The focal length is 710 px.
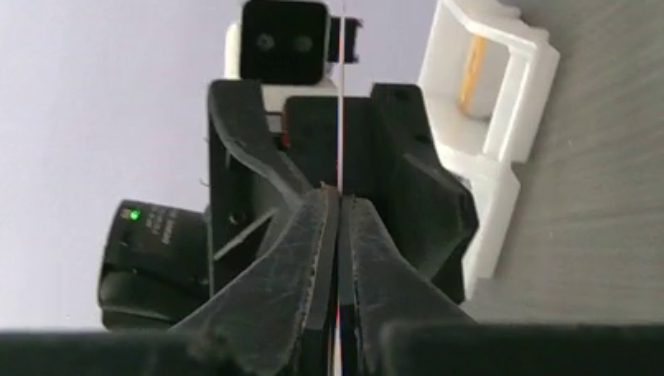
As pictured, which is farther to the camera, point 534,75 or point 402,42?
point 402,42

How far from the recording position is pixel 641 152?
0.433 m

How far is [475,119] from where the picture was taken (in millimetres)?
686

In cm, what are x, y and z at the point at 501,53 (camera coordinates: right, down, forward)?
(16.0, -12.7, 65.9)

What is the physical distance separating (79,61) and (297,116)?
24.01 inches

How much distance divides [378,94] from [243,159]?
7.8cm

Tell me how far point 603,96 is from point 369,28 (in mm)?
434

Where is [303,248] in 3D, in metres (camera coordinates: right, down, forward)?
(-0.004, 0.009, 0.113)

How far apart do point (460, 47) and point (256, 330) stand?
66.4 centimetres

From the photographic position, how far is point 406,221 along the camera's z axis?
0.835 feet

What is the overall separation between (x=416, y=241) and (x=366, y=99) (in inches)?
3.54

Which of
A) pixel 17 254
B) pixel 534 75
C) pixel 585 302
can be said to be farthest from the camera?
pixel 17 254

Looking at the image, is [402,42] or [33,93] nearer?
[33,93]

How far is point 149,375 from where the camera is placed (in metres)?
0.034

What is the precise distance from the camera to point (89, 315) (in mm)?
815

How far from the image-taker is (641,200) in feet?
1.402

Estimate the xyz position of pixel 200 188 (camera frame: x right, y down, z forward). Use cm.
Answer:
(-15.3, 0.0, 84.0)

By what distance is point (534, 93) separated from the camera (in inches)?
22.59

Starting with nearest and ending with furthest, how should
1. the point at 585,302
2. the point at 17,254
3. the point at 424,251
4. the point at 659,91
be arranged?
1. the point at 424,251
2. the point at 659,91
3. the point at 585,302
4. the point at 17,254

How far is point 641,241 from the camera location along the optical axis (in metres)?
0.422

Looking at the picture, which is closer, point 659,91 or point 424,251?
point 424,251

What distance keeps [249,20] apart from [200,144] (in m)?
0.534

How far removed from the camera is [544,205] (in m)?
0.572
